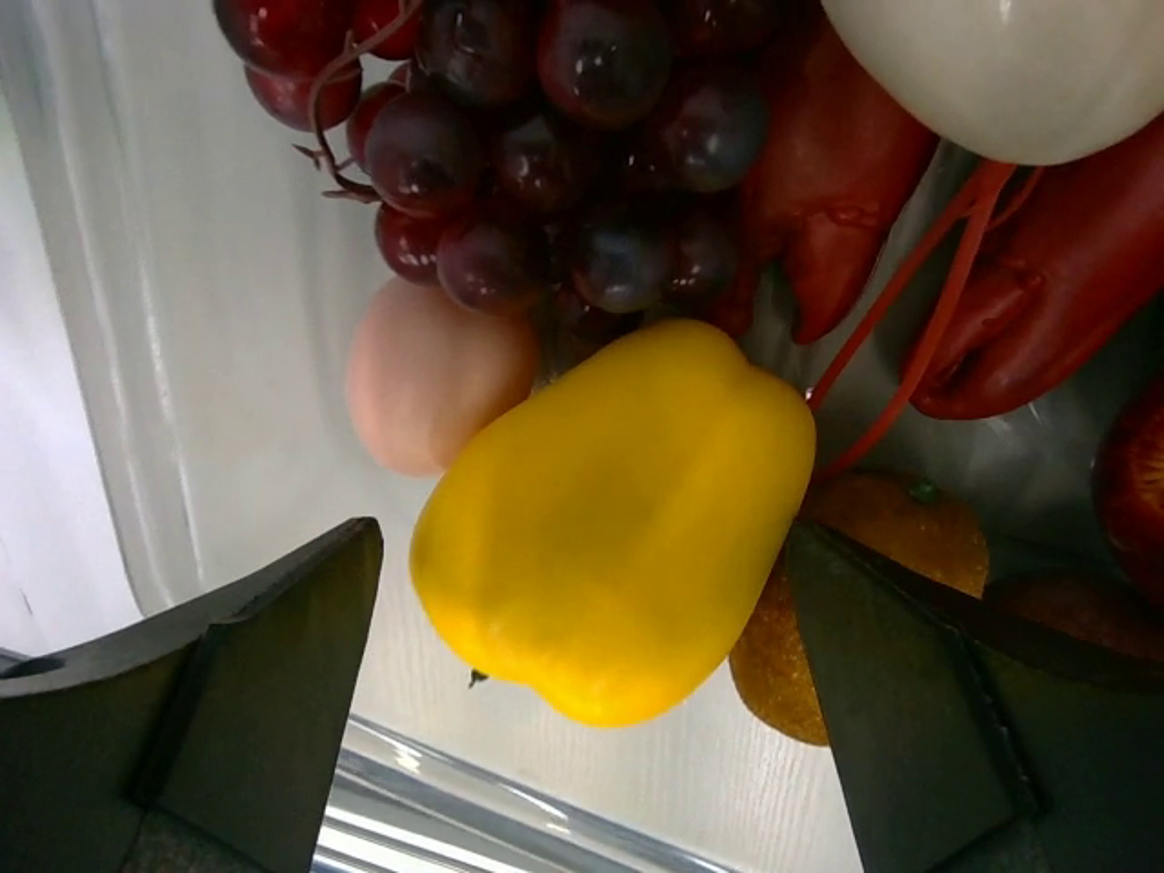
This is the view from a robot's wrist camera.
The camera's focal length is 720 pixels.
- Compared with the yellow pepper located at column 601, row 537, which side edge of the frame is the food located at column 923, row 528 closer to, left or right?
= right
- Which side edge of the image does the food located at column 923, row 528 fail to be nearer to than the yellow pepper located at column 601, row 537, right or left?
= left
